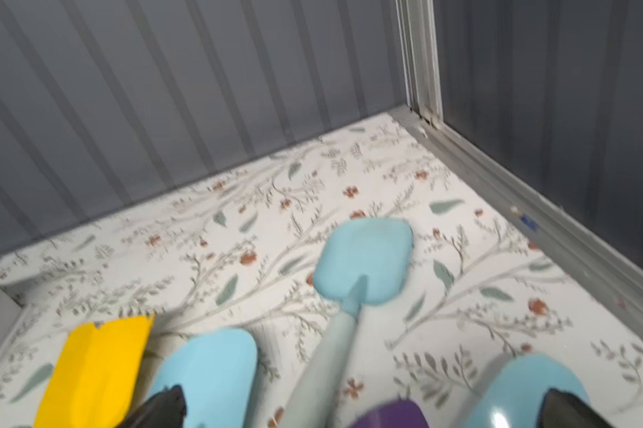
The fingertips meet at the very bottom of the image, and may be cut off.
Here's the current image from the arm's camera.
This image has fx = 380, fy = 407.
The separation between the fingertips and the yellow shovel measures 25.5 cm.
